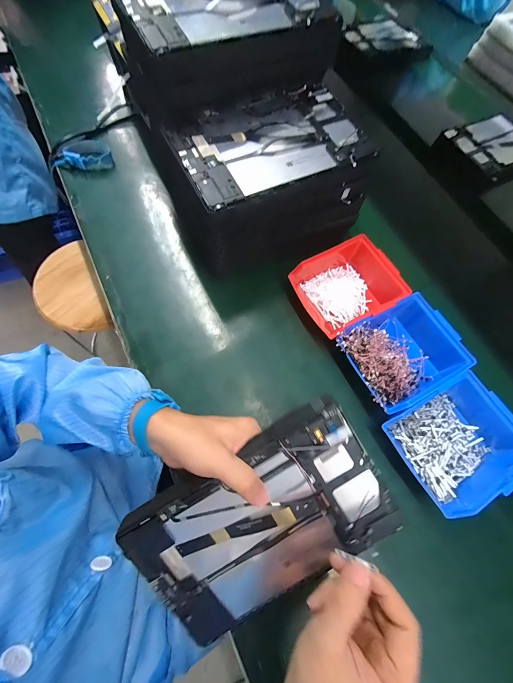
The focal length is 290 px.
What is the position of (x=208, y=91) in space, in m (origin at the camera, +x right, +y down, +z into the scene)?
(-0.057, -0.299, 0.342)

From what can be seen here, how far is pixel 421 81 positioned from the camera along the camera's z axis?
40.70 inches

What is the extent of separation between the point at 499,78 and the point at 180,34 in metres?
0.893

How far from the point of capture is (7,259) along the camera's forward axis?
3.760ft

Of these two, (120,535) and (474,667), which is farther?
(474,667)

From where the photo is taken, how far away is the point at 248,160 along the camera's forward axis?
345 millimetres

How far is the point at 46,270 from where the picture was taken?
767 millimetres

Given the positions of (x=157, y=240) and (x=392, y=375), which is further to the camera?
(x=157, y=240)

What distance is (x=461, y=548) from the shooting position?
343mm

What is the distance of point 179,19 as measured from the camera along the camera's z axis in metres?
0.314

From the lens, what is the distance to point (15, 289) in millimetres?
1221

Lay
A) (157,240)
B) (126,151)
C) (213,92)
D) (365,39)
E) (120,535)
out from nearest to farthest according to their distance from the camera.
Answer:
(120,535), (213,92), (157,240), (126,151), (365,39)

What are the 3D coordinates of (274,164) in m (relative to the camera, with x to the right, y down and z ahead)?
(0.022, -0.214, 0.347)

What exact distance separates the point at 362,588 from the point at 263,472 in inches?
4.36

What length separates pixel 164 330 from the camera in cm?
42.5

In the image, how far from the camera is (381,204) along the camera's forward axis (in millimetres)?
928

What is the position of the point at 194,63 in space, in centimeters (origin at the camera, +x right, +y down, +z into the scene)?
(-6.8, -30.9, 31.7)

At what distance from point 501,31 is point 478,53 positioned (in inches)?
1.98

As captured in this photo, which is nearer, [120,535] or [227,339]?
[120,535]

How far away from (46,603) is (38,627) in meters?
0.015

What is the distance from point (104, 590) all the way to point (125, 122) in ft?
2.485

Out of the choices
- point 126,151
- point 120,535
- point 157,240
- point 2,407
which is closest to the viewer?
point 120,535

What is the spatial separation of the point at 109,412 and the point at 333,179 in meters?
0.380
